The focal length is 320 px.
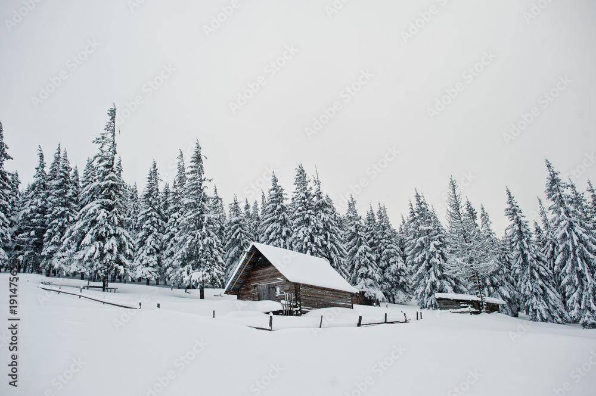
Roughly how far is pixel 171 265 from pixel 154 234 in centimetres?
650

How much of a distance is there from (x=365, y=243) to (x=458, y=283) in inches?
486

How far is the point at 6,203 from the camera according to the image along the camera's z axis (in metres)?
32.3

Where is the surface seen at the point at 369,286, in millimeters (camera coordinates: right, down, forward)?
(9189, 11381, 40938)

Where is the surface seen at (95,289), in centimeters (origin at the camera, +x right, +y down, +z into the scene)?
(-2114, 959, 3316)

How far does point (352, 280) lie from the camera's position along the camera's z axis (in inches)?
1662

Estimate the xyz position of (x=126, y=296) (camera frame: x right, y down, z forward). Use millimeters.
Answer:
(-16033, 9257, 29688)

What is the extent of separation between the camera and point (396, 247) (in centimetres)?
4494

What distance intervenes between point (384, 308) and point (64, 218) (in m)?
39.6

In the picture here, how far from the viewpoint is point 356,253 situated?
42594mm

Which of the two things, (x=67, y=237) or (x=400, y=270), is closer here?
(x=67, y=237)

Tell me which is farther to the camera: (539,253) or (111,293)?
(539,253)

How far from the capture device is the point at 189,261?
35.7 metres

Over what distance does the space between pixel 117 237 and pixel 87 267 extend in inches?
144

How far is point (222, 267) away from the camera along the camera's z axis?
1404 inches

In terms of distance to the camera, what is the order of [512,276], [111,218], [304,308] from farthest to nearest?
[512,276] > [111,218] > [304,308]

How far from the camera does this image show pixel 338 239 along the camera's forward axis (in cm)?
4219

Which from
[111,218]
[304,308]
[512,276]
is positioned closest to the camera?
[304,308]

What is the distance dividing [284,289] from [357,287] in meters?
16.5

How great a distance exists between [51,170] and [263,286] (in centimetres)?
3341

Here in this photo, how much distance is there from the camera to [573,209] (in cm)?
3256

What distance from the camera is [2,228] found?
101 feet

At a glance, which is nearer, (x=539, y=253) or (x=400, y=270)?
(x=539, y=253)
